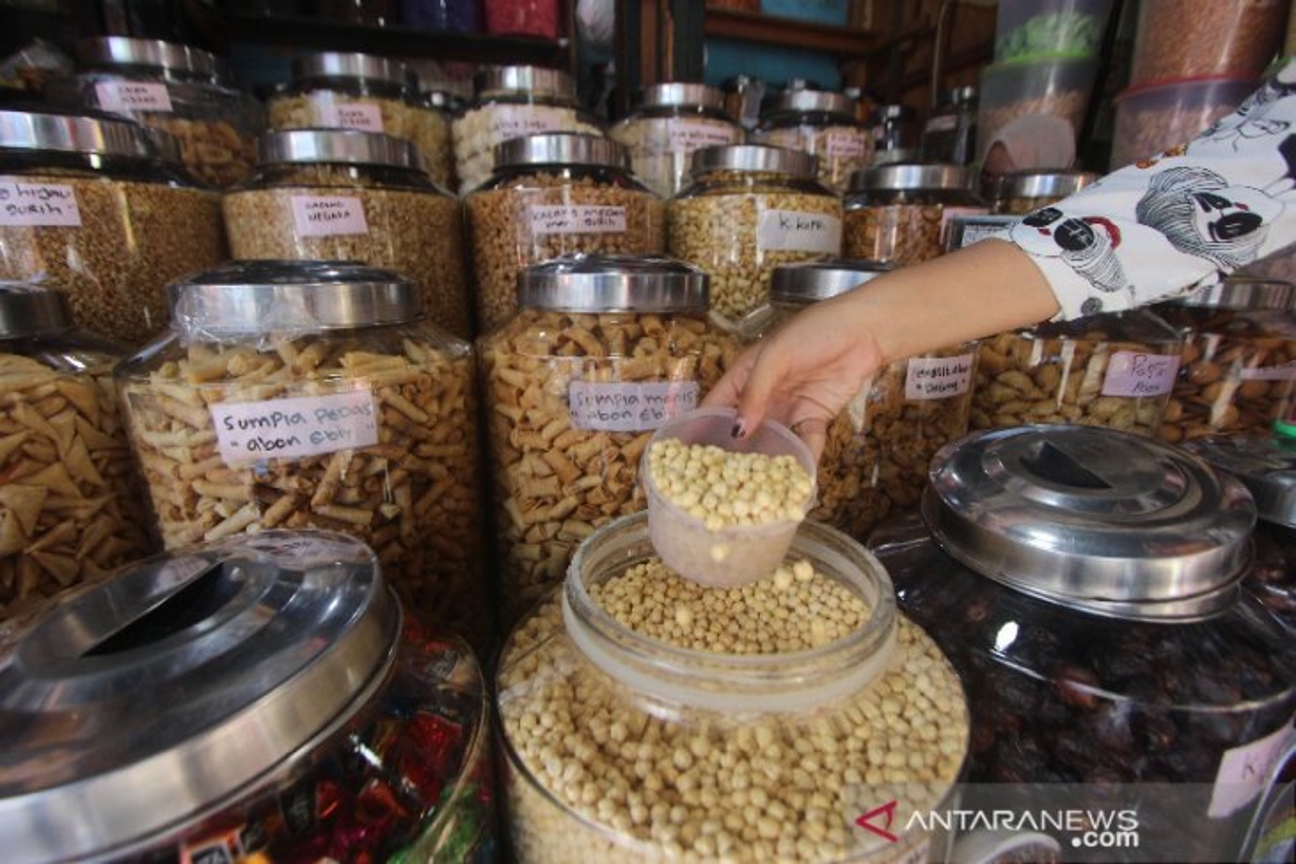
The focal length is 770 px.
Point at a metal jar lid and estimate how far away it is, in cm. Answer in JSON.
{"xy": [1092, 518], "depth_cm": 36.7}
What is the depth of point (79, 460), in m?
0.42
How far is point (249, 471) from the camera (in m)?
0.40
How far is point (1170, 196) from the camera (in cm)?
45.1
